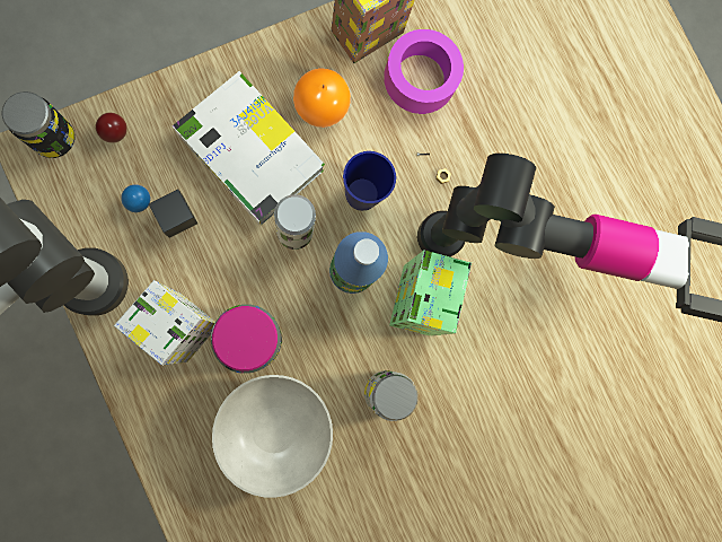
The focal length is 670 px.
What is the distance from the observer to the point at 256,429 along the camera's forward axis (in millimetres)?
947

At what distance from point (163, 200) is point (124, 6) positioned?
1150 millimetres

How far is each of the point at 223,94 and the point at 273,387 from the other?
42.6 centimetres

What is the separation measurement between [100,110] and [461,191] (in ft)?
1.794

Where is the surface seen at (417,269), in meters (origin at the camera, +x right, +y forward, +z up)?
(0.073, 0.853, 0.002)

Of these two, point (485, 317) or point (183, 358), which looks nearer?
point (183, 358)

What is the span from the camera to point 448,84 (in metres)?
0.989

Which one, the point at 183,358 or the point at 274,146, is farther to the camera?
the point at 274,146

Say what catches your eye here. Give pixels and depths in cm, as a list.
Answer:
- jar [37,124]: 86.4 cm
- box [431,294]: 83.8 cm
- ball [135,198]: 93.3 cm
- book [248,147]: 96.1 cm

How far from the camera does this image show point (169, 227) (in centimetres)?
92.6

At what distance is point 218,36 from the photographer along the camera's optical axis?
6.036ft

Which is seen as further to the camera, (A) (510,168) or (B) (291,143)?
(B) (291,143)

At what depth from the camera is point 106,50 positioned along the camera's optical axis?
180.5 cm

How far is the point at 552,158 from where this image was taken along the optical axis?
1.043 meters

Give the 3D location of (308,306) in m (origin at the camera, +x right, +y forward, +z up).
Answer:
(-0.077, 0.979, -0.052)

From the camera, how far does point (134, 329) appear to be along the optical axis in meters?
0.763

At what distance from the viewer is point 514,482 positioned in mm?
979

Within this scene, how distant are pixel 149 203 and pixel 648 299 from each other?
75.5 cm
